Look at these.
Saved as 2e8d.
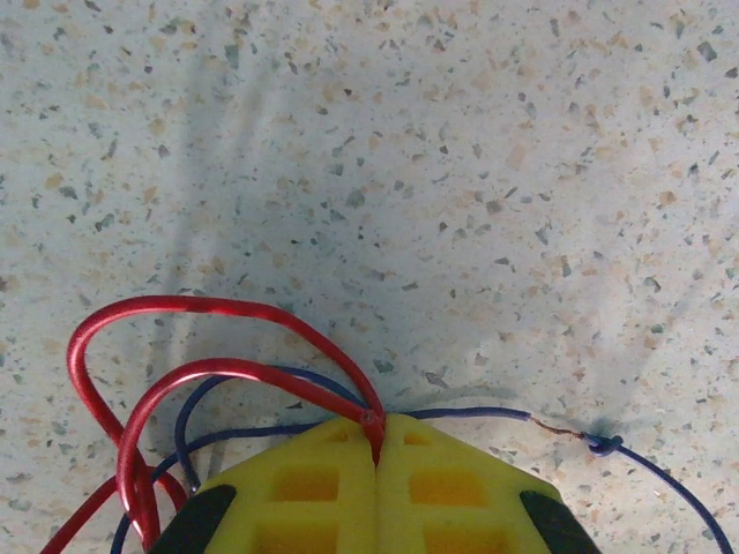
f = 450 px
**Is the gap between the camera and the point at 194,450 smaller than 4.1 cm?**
No

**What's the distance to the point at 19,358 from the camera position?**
The depth of the point at 19,358 is 8.6 cm.

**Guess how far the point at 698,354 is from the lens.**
Measured from the camera, the point at 698,354 is 10.5 cm away.

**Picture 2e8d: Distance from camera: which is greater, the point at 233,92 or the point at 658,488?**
Given the point at 233,92 and the point at 658,488, the farther one from the lens is the point at 658,488.

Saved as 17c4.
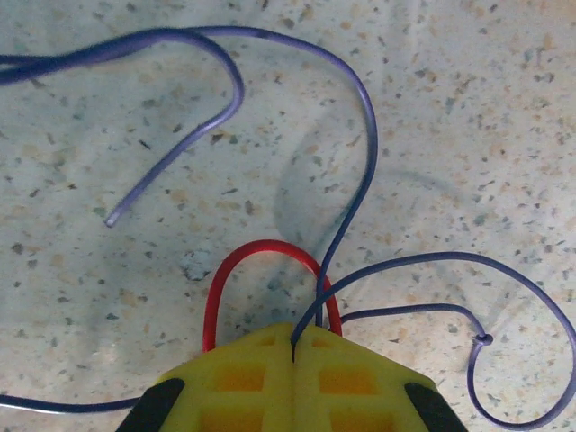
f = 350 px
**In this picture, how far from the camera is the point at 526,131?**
The camera is separated from the point at 526,131 by 10.2 cm.

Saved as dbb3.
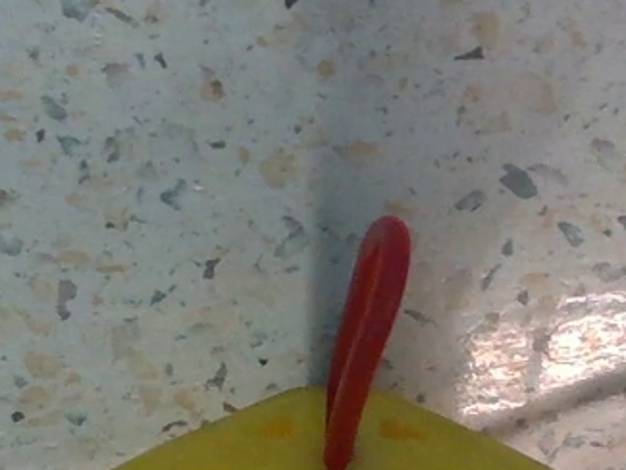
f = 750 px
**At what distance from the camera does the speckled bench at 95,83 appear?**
From the viewpoint of this photo, the speckled bench at 95,83 is 8.1 cm away.

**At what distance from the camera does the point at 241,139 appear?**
The distance from the camera to the point at 241,139 comes out to 8.4 cm.

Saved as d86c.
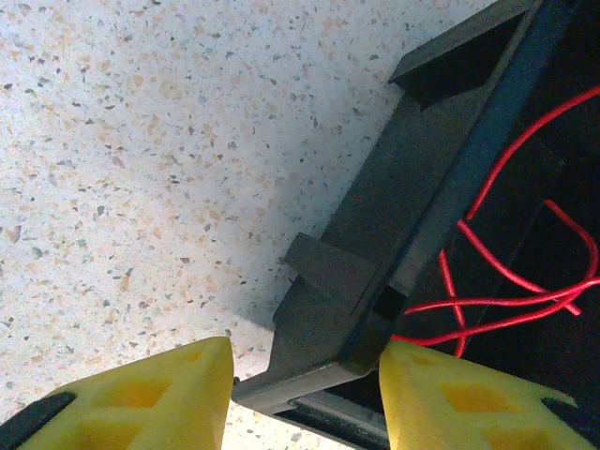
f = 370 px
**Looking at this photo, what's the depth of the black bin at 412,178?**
The distance from the camera to the black bin at 412,178 is 11.0 cm.

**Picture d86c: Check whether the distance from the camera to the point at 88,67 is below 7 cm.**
No

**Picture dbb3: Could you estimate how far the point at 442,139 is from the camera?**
Along the camera's viewing axis, the point at 442,139 is 8.5 cm out.

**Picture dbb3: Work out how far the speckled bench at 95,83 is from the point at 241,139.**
The real-world distance between the speckled bench at 95,83 and the point at 241,139 is approximately 1.7 cm.

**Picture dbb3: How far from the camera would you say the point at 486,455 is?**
The point at 486,455 has a depth from the camera of 7.6 cm.

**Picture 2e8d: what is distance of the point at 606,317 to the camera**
The point at 606,317 sits 10.1 cm from the camera.

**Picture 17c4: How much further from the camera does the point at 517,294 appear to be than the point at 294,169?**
From the viewpoint, the point at 517,294 is farther than the point at 294,169 by approximately 2.3 cm.

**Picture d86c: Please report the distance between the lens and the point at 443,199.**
The point at 443,199 is at a depth of 8.4 cm.

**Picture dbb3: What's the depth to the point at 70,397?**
From where the picture was taken, the point at 70,397 is about 9.4 cm away.

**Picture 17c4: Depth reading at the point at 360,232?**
The camera sees the point at 360,232 at a depth of 9.7 cm.

